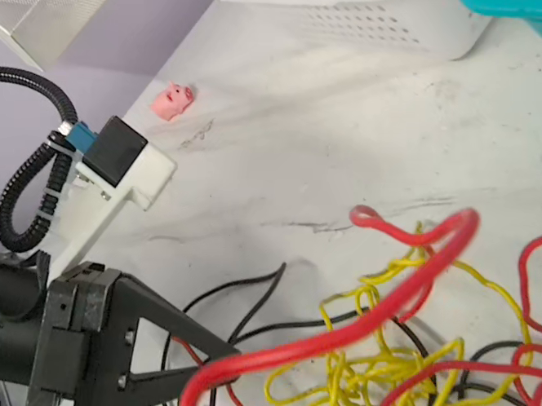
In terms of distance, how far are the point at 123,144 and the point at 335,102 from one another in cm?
21.9

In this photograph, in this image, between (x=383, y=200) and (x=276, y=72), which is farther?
(x=276, y=72)

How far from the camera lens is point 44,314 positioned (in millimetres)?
252

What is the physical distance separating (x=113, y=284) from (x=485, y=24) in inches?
11.72

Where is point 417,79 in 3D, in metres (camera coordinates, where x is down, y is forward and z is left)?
(-0.088, 0.422, -0.105)

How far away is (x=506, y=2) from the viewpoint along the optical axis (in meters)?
0.26

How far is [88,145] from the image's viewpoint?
295 millimetres

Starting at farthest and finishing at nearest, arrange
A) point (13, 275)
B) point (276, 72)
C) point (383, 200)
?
1. point (276, 72)
2. point (383, 200)
3. point (13, 275)

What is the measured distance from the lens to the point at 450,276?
0.33 metres

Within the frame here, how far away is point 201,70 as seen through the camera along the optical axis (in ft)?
2.07

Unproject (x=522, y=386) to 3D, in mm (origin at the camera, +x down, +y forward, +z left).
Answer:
(75, 280, -109)

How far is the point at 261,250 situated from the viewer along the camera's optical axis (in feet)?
1.38

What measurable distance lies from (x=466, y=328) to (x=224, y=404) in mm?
154

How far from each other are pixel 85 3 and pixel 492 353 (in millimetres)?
455

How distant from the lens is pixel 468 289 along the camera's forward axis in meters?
0.32

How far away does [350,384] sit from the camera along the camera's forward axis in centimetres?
31.8

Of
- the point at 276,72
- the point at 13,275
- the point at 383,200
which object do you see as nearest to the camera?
the point at 13,275

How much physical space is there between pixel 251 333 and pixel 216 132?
0.717ft

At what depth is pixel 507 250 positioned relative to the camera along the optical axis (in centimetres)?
32.0

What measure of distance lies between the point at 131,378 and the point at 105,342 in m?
0.02

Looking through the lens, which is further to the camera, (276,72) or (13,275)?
(276,72)

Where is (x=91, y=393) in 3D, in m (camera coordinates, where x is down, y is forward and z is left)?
(0.090, 0.282, 0.093)
